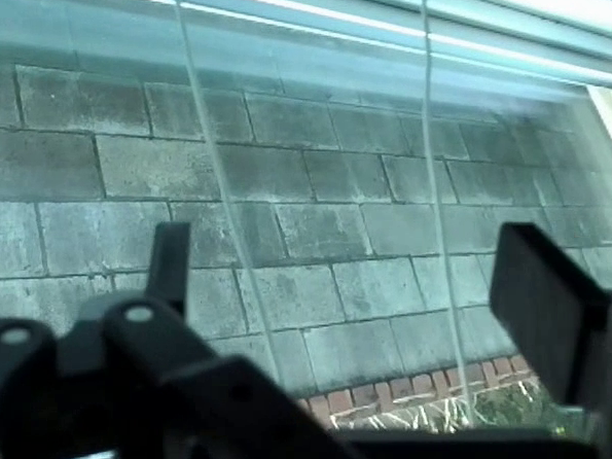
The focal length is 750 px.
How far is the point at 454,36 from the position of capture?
0.558m

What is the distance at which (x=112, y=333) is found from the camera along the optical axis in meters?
0.116

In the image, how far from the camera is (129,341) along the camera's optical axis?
0.113 metres

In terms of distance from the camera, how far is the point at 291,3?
1.495 feet

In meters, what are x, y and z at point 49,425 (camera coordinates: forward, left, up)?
(0.111, 0.038, -0.029)

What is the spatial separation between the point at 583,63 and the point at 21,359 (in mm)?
639

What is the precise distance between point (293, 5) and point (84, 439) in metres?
0.385

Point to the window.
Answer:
[31,160]

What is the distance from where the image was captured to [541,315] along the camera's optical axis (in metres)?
0.152

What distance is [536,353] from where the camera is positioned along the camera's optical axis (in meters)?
0.154

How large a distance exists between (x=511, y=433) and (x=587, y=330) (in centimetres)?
4.1

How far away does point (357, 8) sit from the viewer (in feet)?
1.612

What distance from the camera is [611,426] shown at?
9.5 centimetres

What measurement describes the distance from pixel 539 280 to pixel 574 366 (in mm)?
18

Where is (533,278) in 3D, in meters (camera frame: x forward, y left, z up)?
(0.156, -0.044, -0.009)
